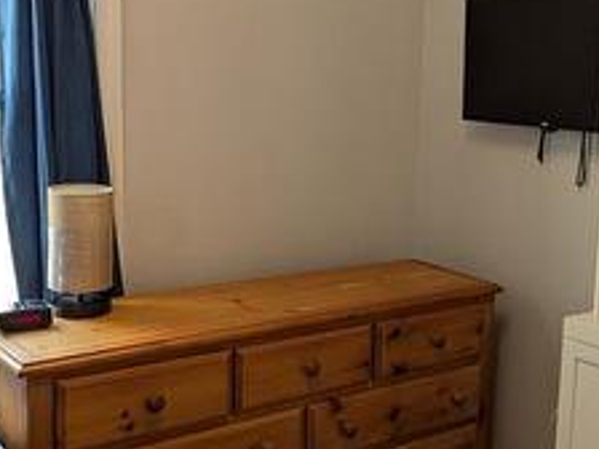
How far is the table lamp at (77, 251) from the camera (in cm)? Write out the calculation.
Edge pixels: (79, 184), (79, 317)
True size ≈ 35.9 cm
Size in the image = 317 − 184 = 133 px
Focal length ≈ 900 px
Depth = focal length × true size ÷ size in the image = 900 × 35.9 ÷ 133 = 242.9 cm
